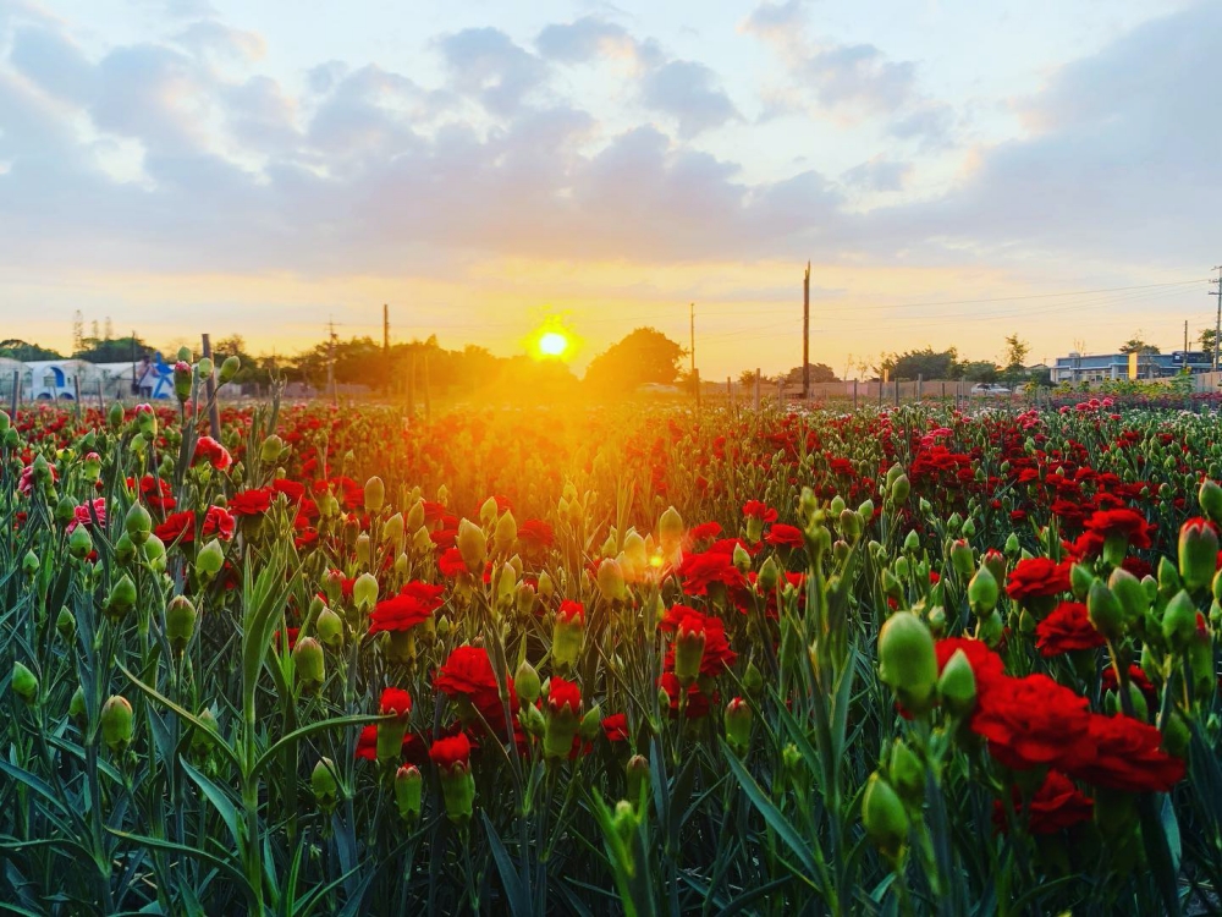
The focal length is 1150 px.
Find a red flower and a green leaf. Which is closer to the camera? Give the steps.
Red flower: pixel (1029, 720), depth ≈ 57.8 cm
Green leaf: pixel (772, 814), depth ≈ 66.6 cm
Compare the depths: 57.8 < 66.6
Closer: red flower
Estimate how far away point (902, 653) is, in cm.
57.1
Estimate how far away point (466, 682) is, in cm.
82.0
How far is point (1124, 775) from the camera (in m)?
0.593
